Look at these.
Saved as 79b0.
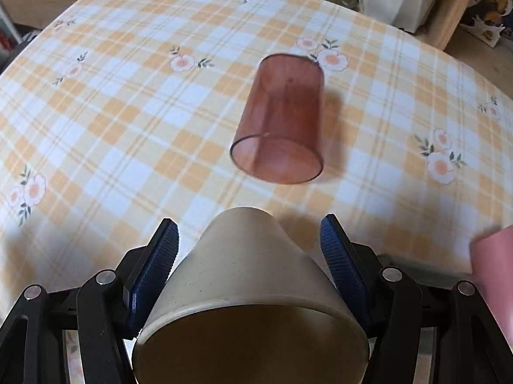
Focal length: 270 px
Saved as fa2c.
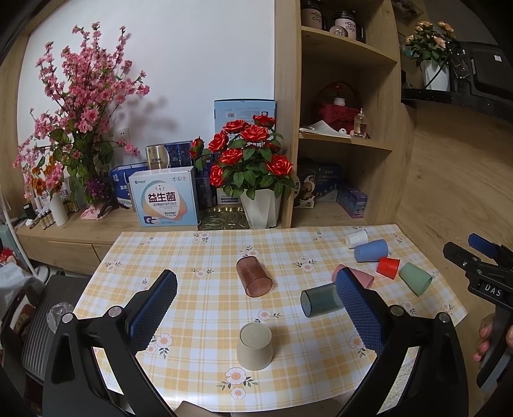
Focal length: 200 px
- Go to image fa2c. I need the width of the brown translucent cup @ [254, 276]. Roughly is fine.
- 6cm
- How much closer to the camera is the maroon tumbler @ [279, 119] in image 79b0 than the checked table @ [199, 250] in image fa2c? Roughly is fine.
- 44cm
